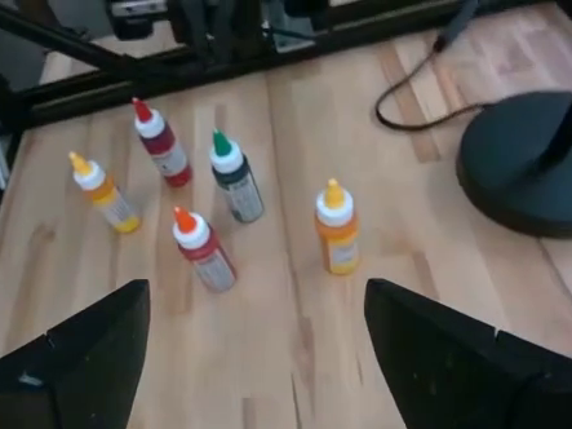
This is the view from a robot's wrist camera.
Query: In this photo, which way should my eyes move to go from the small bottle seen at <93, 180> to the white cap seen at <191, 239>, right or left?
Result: right
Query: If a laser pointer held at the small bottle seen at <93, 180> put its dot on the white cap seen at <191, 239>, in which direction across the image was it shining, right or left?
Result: right
